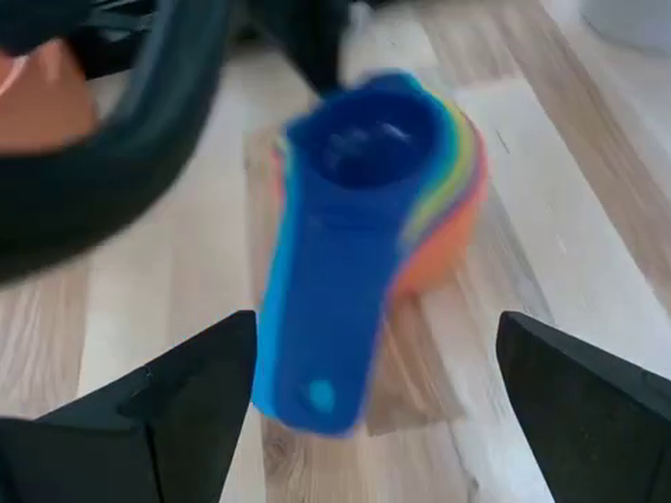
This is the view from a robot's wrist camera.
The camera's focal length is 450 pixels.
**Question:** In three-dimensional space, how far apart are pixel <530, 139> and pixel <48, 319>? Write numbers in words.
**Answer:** twenty-seven centimetres

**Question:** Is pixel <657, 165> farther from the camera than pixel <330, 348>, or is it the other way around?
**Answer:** pixel <657, 165>

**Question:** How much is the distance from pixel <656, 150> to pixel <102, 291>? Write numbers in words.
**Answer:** twenty-nine centimetres

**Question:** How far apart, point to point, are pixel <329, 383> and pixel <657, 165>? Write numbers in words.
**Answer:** twenty centimetres

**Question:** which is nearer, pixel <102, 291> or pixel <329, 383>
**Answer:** pixel <329, 383>

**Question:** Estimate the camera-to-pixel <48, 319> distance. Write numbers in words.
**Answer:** twenty-four centimetres

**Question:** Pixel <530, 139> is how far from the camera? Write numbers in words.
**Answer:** twenty-five centimetres

